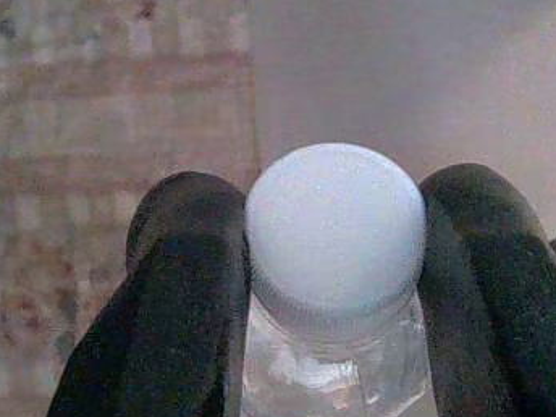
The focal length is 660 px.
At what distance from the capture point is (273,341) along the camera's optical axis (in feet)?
0.354

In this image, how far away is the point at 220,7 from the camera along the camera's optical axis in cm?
62.2

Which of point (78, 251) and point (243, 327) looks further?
point (78, 251)

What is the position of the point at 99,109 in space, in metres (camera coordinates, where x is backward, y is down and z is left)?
(-0.654, -0.099, 0.178)

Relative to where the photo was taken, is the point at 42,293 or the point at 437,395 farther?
the point at 42,293

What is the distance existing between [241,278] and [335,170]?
2.4 centimetres

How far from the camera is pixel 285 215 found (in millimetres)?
93

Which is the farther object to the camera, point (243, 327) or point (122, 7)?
point (122, 7)

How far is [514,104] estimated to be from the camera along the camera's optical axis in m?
0.603

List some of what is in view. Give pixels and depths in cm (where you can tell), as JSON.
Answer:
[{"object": "patterned rug", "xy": [70, 162], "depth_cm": 66.8}, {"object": "clear bottle", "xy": [333, 291]}]

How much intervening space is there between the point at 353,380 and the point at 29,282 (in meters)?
0.644

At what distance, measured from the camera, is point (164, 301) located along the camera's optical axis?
67 millimetres

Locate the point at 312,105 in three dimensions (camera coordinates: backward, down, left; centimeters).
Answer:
(-62.9, -9.9, -3.4)

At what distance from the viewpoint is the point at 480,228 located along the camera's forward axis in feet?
0.253

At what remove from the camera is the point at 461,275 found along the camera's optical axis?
0.246 feet

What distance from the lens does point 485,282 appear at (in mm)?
70

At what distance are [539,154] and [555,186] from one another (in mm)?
34

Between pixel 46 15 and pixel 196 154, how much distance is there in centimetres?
20.3
